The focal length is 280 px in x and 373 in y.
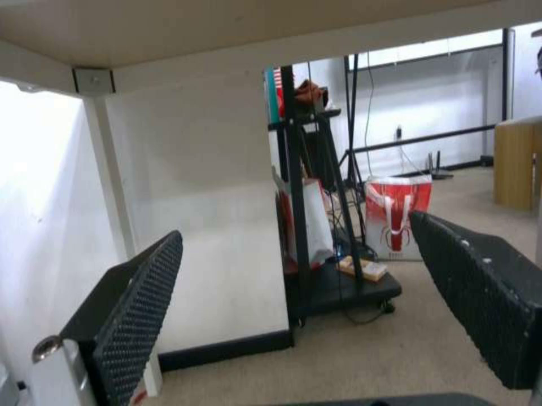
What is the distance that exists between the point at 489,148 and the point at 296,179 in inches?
121.51

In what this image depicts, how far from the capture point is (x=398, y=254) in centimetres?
134.2

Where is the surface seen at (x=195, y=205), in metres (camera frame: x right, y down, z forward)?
(-0.240, -0.005, 0.838)

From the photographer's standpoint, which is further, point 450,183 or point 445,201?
point 450,183

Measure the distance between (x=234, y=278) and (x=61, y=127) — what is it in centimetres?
60.8

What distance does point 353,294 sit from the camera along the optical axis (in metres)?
1.00

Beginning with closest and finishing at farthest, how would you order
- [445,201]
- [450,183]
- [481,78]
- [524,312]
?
[524,312], [445,201], [450,183], [481,78]

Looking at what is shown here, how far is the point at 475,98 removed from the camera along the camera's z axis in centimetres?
297.1

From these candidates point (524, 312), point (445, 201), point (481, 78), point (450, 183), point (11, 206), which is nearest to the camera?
point (524, 312)

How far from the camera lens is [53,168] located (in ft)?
2.60

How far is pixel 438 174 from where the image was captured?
9.392 ft

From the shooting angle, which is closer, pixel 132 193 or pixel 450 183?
pixel 132 193

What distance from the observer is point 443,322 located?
918 mm

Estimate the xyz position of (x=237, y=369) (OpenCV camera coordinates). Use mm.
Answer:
(-114, 385, 868)

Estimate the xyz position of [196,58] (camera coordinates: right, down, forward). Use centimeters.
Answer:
(-18.7, -27.0, 65.8)

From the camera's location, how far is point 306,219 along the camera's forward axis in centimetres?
108.3

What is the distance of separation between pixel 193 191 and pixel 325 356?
0.56 metres

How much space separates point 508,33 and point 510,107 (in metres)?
0.53

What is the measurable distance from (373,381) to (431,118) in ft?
9.44

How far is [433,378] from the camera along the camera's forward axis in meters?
0.72

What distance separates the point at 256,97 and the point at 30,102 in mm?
648

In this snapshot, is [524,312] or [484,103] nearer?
[524,312]

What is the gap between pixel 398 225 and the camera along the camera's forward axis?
4.268 ft
